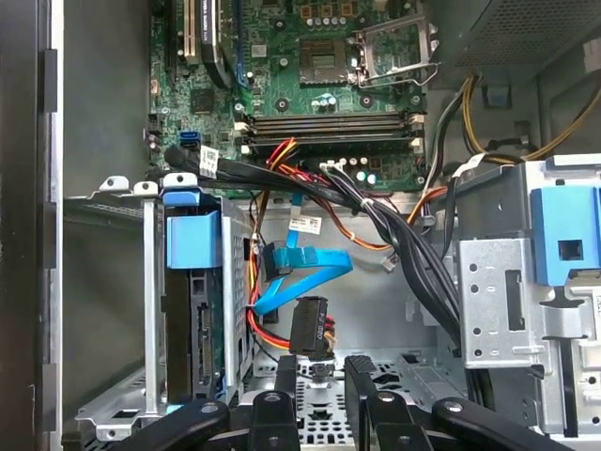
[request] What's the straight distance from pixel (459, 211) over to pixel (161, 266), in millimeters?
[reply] 194
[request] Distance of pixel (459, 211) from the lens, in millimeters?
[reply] 254
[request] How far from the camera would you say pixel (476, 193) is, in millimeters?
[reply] 229
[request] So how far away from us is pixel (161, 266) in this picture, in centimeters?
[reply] 19.4
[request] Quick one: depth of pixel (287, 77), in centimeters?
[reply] 33.3
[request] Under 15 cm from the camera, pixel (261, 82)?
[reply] No.
